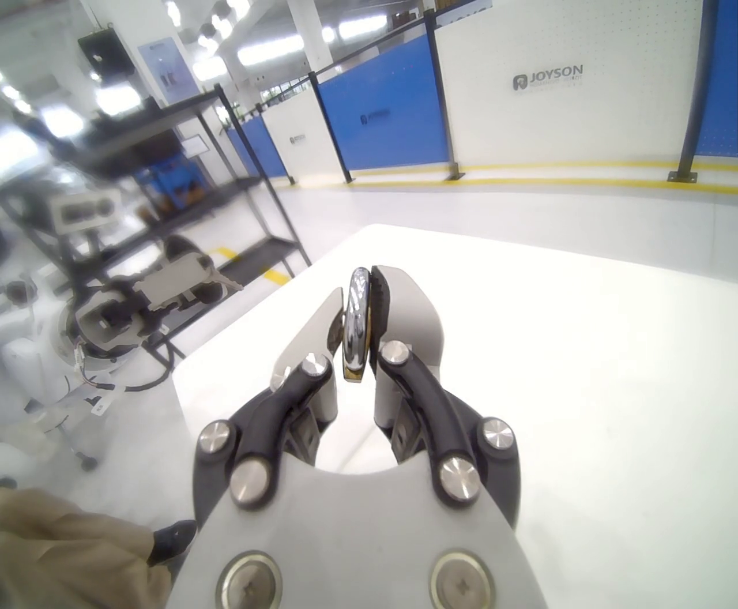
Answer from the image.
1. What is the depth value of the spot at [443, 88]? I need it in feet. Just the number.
6.7
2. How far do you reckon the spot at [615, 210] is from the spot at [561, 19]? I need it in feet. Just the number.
3.5
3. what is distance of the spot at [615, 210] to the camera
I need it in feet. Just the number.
4.5
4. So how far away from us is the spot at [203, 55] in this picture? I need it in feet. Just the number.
13.4
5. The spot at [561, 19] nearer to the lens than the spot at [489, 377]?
no
